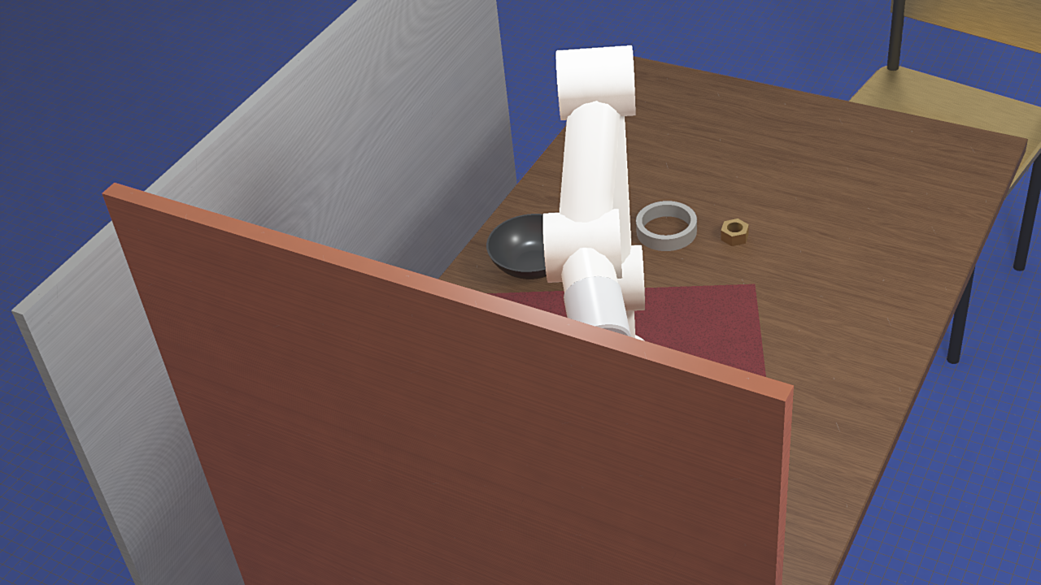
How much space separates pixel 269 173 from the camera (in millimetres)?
2166

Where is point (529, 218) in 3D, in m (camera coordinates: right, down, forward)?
(0.013, -0.116, 2.189)

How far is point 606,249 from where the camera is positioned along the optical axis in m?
1.697

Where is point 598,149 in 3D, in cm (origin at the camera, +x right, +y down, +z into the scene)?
(9.5, -17.4, 171.0)

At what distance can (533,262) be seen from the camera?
2165mm

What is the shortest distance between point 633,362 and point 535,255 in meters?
0.964

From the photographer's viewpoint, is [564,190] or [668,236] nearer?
[564,190]

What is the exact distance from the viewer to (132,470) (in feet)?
6.750

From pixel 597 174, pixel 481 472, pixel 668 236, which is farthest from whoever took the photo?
pixel 668 236

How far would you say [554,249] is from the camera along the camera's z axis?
1.701 m

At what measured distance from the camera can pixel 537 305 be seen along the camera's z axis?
2.095 meters

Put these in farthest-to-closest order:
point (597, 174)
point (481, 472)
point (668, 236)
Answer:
1. point (668, 236)
2. point (597, 174)
3. point (481, 472)

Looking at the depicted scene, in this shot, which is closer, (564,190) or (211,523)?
(564,190)

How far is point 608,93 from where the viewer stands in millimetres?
1703

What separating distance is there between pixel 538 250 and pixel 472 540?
2.382 feet

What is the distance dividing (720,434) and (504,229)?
1.000 meters

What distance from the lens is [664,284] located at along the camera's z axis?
210.5 cm

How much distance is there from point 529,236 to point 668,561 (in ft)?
2.918

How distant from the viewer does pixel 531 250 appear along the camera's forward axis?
2.185 m

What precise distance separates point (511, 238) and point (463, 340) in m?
0.877

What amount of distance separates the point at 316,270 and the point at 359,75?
1.012m

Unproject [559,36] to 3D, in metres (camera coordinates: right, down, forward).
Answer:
(0.122, -0.813, 4.432)
